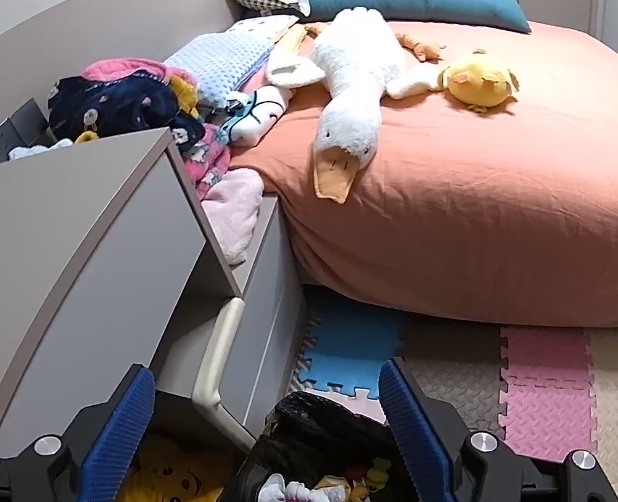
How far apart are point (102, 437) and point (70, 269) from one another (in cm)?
25.3

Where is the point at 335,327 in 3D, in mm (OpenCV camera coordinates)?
(76, 214, 1056)

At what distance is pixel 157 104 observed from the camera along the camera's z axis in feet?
1.980

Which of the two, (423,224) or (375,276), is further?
(375,276)

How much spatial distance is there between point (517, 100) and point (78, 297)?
44.09 inches

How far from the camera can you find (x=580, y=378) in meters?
0.804

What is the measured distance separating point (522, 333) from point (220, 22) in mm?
1674

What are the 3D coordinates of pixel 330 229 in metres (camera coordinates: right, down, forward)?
(0.048, -0.046, 0.829)

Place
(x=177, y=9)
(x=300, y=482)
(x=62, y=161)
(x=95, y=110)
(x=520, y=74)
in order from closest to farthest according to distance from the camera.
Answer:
(x=62, y=161)
(x=95, y=110)
(x=300, y=482)
(x=520, y=74)
(x=177, y=9)

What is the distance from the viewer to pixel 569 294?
2.611 feet

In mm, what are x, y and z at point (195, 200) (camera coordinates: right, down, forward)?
(-147, -68, 479)

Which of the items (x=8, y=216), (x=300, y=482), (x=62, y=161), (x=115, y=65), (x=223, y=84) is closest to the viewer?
(x=8, y=216)

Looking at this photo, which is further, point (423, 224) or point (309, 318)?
point (309, 318)

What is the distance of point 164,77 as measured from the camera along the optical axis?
64.4 centimetres

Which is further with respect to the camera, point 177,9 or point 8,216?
point 177,9

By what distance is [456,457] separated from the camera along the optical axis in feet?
0.231

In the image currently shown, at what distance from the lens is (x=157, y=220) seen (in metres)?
0.401

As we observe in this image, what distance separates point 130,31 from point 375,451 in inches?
51.44

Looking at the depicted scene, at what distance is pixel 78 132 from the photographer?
61.3 cm

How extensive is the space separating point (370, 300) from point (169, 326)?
0.535m

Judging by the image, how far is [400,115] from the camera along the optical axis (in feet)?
2.909

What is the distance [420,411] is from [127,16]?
124.0 centimetres

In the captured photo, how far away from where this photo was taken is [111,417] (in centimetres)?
7.9
